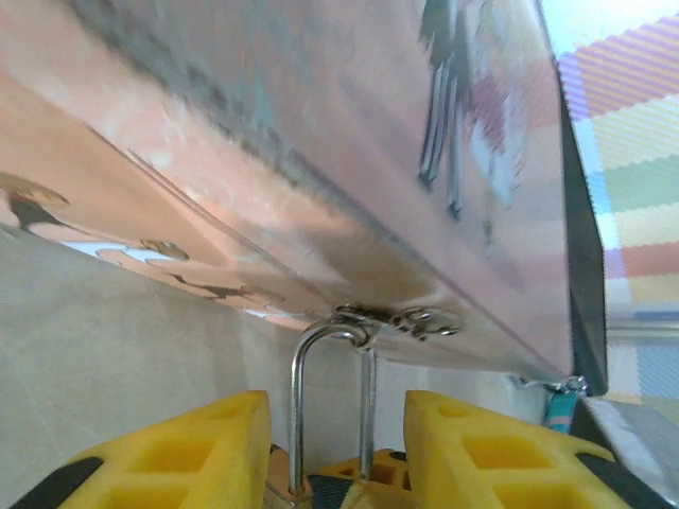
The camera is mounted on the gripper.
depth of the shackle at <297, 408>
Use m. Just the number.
0.124
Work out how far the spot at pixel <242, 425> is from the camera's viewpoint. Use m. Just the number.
0.073
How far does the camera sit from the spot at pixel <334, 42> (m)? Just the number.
0.068
